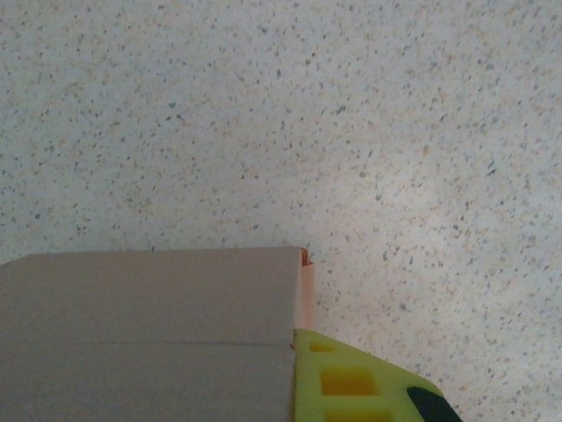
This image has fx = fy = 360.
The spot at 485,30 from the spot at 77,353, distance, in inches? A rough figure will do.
11 inches

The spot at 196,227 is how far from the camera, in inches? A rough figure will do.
9 inches

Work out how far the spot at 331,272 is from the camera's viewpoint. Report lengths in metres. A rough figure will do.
0.22 metres

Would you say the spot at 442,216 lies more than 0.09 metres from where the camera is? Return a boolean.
true

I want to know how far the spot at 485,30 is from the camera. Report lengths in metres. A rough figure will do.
0.24 metres

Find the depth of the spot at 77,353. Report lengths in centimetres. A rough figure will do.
8 centimetres

